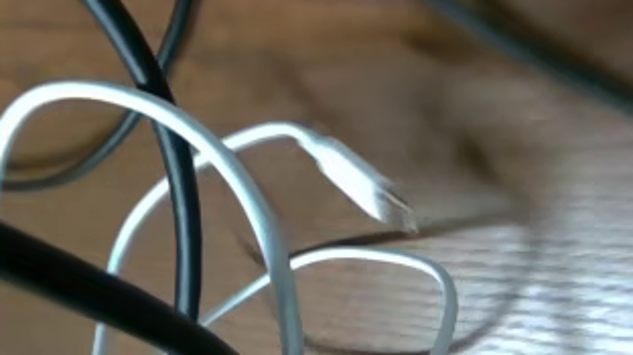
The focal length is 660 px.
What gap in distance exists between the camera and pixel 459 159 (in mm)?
161

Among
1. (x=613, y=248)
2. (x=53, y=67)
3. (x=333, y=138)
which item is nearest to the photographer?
(x=613, y=248)

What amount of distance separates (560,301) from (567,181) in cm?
2.9

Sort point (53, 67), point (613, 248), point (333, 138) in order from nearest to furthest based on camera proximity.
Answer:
point (613, 248) → point (333, 138) → point (53, 67)

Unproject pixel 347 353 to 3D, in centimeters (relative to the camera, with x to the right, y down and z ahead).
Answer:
(0.9, 5.2, 19.1)

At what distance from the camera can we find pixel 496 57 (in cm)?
15.2

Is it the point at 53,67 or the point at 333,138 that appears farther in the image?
the point at 53,67

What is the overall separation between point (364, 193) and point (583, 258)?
2.12 inches

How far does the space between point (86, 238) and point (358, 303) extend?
0.116 metres

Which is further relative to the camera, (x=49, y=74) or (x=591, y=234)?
(x=49, y=74)

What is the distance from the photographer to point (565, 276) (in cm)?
15.4

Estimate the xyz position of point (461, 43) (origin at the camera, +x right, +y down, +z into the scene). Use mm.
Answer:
(32, -30, 155)

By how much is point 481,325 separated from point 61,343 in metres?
0.184

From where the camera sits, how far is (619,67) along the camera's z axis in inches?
5.50

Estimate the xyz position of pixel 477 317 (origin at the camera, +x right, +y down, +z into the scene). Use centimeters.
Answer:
(4.0, 3.6, 16.8)

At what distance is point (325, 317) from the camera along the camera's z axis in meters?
0.192

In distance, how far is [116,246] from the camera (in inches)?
8.61

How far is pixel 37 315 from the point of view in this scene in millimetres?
273

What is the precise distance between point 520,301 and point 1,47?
203 mm

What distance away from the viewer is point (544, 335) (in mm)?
160

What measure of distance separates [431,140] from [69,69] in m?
0.133

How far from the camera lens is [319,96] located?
0.177m

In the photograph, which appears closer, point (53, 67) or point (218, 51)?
point (218, 51)
